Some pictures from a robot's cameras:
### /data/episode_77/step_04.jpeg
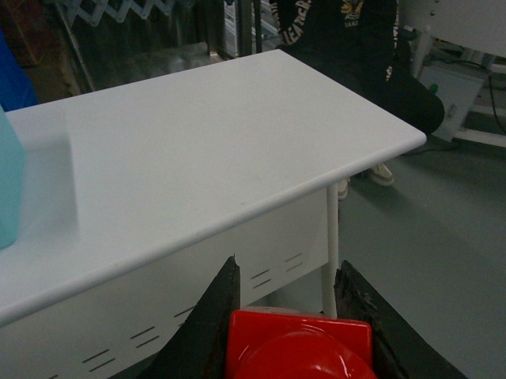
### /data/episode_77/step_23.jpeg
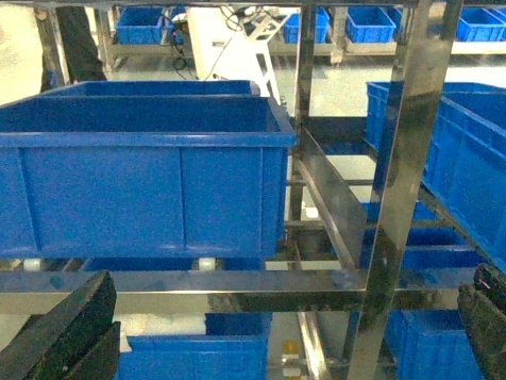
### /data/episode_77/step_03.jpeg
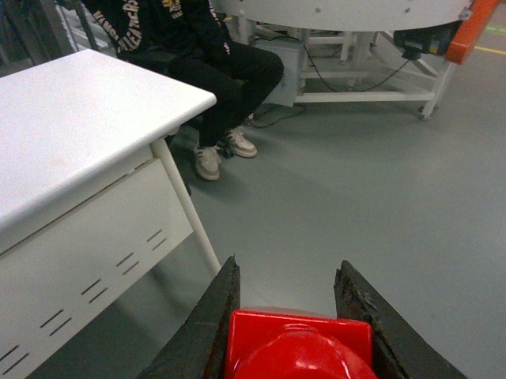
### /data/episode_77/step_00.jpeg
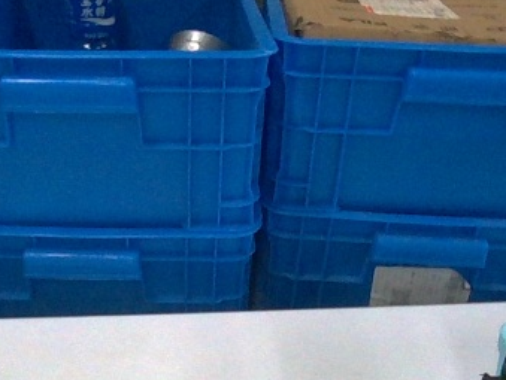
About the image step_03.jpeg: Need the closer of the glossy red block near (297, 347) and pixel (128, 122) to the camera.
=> the glossy red block near (297, 347)
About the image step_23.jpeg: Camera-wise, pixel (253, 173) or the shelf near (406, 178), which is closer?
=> the shelf near (406, 178)
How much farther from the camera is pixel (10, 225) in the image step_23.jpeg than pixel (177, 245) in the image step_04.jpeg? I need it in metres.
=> 0.152m
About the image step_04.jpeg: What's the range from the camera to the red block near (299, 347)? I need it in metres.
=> 0.066m
